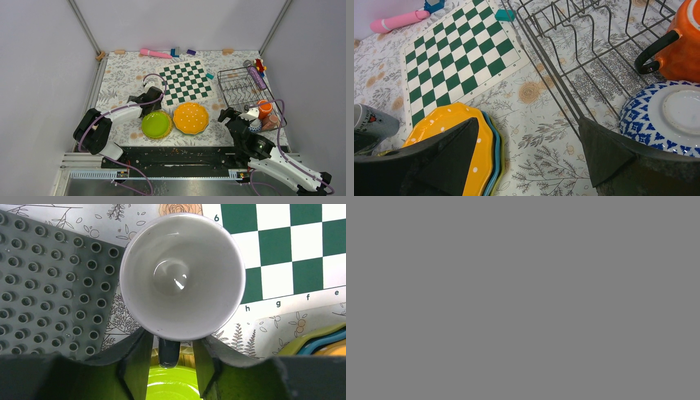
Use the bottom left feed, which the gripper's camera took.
Prompt: Distance of point (228, 355) from the lens, in centimeters? Return JSON.
Response: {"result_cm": 7.8}

Prompt: What distance separates the grey studded baseplate at (44, 281) from the camera, in centimeters? Return JSON.
Response: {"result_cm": 15.8}

Prompt: Depth reading at point (234, 362), in centimeters? Return JSON.
Response: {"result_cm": 6.7}

Prompt: Which sits further from the lens, the chessboard at (285, 248) or the white cup at (182, 275)? Return JSON.
Response: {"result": "chessboard"}

Prompt: What's the camera depth reading for point (194, 307), in centimeters? Return JSON.
Response: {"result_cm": 11.6}

Prompt: Depth-wise, which is further back, point (148, 316) or point (317, 339)? Return JSON.
Response: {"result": "point (317, 339)"}

Prompt: Which of these is closer to the viewer: point (291, 226) or point (215, 303)? Return JSON.
Response: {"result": "point (215, 303)"}

Prompt: Let me check the distance from point (194, 307) to the chessboard at (285, 248). (in centimeters) Return JSON.
Response: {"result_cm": 14.3}

